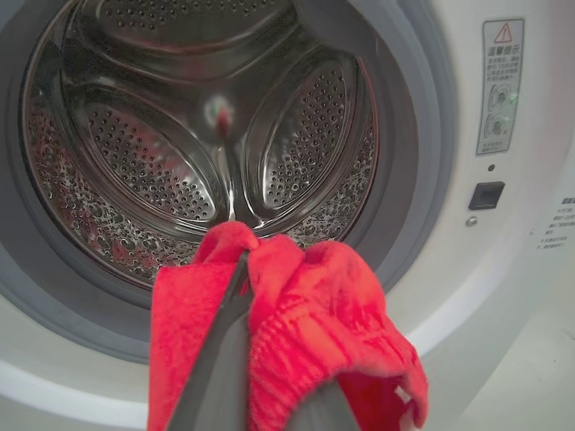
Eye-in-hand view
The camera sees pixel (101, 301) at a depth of 24.7cm.
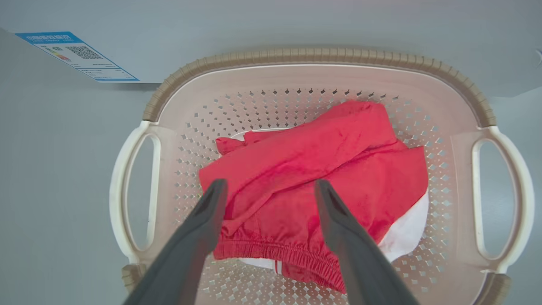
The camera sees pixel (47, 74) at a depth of 33.9cm.
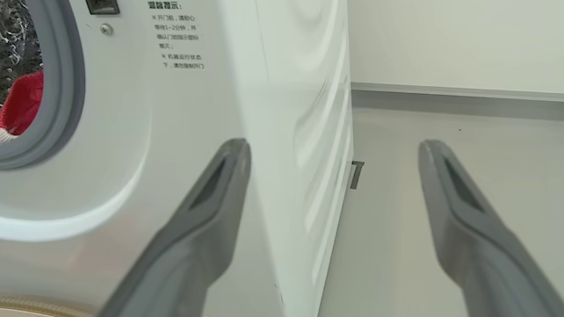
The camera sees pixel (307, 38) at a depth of 46.6cm.
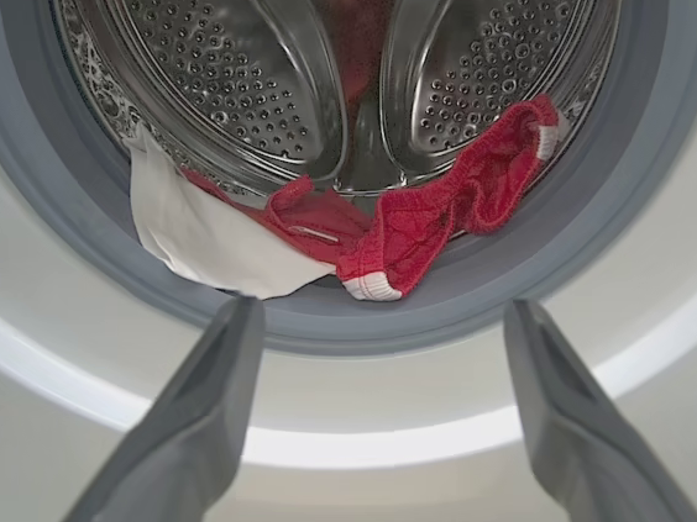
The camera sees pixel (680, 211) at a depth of 29.7cm.
